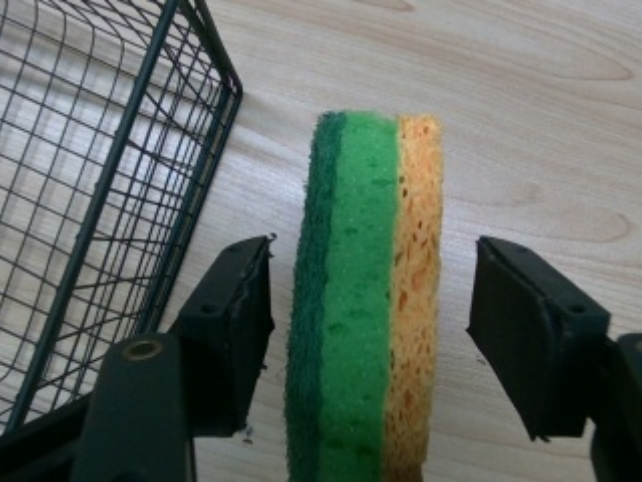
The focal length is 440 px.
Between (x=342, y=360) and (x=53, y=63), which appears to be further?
(x=53, y=63)

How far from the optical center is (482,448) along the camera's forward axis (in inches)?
6.78

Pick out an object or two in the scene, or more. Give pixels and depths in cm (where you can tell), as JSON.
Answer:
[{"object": "sponge", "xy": [364, 302], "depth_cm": 7.5}, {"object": "basket wall", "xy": [113, 181]}]

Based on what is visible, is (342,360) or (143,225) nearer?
(342,360)

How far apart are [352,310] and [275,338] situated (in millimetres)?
107

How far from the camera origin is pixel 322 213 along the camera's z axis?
0.079 m

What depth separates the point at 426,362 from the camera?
7.5 centimetres

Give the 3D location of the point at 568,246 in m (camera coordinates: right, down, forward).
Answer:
(0.101, 0.002, 0.174)

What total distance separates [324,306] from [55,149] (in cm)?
15.6

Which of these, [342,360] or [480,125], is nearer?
[342,360]

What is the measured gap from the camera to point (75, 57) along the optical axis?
0.587 feet

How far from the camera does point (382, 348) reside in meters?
0.075

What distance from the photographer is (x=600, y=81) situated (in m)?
0.176

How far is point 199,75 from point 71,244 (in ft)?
0.280

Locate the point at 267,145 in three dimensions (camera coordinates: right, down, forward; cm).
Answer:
(-2.1, -3.9, 17.8)

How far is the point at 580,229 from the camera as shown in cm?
17.4

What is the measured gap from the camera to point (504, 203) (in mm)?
175

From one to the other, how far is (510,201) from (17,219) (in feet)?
0.654
